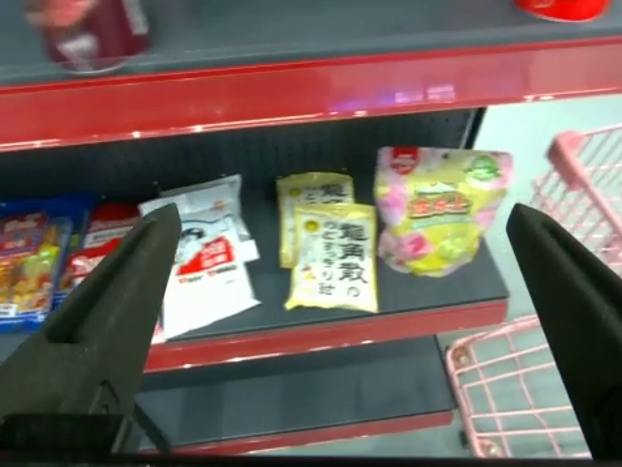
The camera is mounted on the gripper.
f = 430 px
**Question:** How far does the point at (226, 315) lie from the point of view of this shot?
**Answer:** 62.4 cm

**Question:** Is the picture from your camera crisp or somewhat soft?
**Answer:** Somewhat soft and blurry

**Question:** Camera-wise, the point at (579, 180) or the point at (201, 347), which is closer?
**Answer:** the point at (579, 180)

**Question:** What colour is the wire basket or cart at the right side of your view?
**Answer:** The wire basket or cart is pink.

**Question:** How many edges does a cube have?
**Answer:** Twelve edges

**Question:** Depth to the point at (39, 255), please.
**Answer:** 66.9 cm

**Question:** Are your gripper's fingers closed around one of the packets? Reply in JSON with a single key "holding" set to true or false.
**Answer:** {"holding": false}

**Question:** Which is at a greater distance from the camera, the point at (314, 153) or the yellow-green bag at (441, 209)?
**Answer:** the point at (314, 153)

